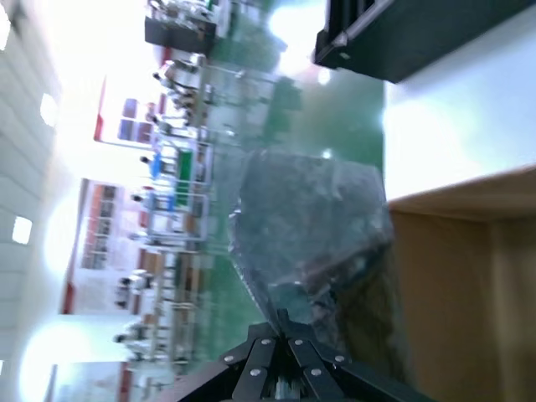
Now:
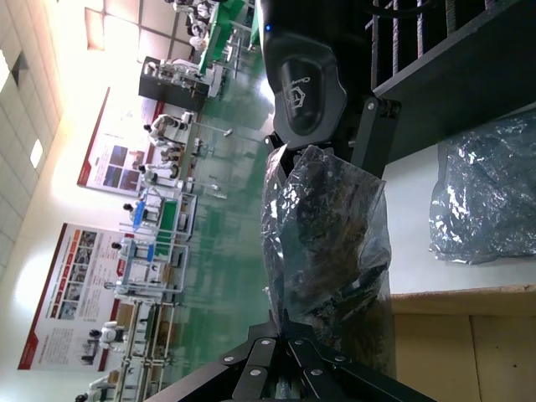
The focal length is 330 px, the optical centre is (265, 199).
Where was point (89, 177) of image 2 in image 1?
[103, 131]
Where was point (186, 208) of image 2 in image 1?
[202, 158]
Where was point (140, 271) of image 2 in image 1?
[162, 222]
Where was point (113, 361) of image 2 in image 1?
[145, 305]
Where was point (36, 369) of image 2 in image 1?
[76, 314]
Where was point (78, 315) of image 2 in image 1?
[108, 265]
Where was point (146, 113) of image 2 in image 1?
[154, 61]
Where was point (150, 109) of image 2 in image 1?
[157, 56]
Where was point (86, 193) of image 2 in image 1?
[103, 147]
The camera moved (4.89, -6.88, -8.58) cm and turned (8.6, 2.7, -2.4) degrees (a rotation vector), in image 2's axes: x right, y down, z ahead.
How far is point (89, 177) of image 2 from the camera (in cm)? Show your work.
In image 1: (103, 131)
Lens distortion: small
With the camera's turn undone = (103, 131) rotated by (-8.6, -2.7, 2.4) degrees = (89, 173)
Parallax in y = 173 - 177 = -4 px, too small to triangulate
Depth ≈ 630.4 cm
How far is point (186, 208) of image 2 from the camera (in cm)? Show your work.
In image 1: (202, 158)
Lens distortion: small
With the camera's turn undone = (202, 158) rotated by (-8.6, -2.7, 2.4) degrees = (187, 205)
Parallax in y = 205 - 208 = -3 px, too small to triangulate
Depth ≈ 537.3 cm
